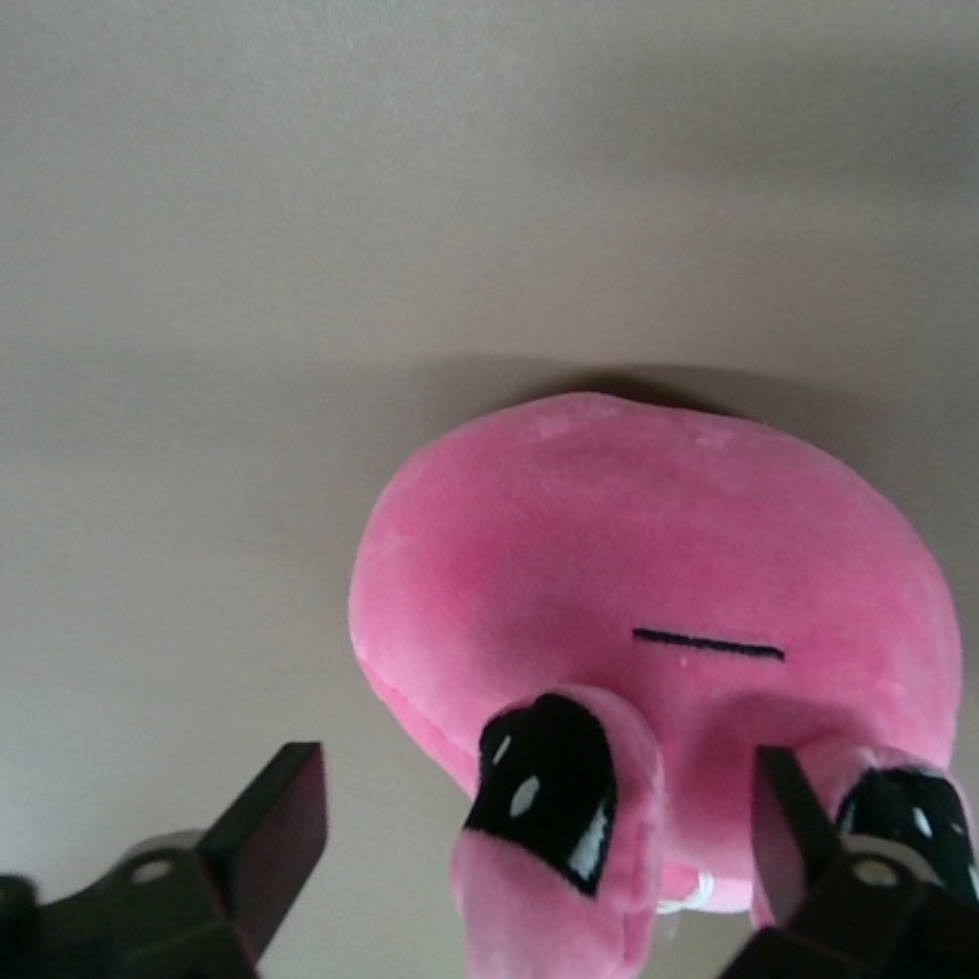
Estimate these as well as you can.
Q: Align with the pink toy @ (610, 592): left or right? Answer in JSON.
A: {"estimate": "right"}
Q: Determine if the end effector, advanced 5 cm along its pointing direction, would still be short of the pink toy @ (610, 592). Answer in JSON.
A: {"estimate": false}
